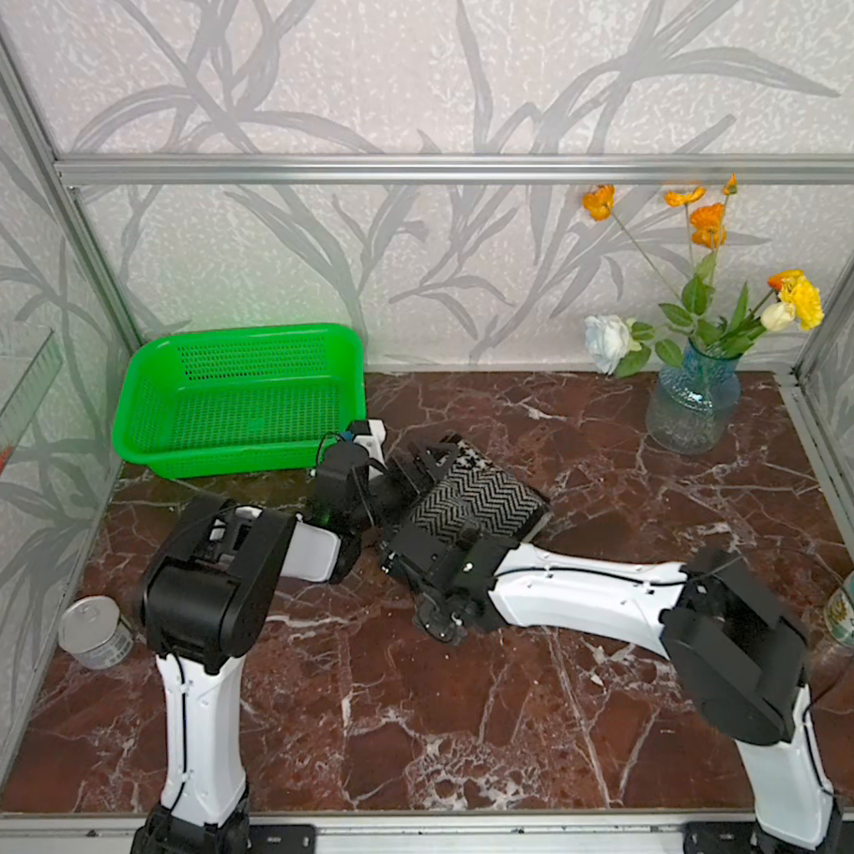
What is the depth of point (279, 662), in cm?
89.9
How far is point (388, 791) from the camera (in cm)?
80.5
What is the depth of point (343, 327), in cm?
118.3
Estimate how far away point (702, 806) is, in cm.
79.5
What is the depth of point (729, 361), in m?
1.006
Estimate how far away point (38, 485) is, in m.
0.966
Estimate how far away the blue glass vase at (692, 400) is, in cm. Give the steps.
True size ≈ 13.1 cm
Endpoints: (648, 390), (737, 409)
Size in the image = √((737 − 648)² + (409 − 390)²) = 91 px
Focal length ≈ 690 px
Depth = focal length × true size / size in the image = 690 × 13.1 / 91 = 99.3 cm
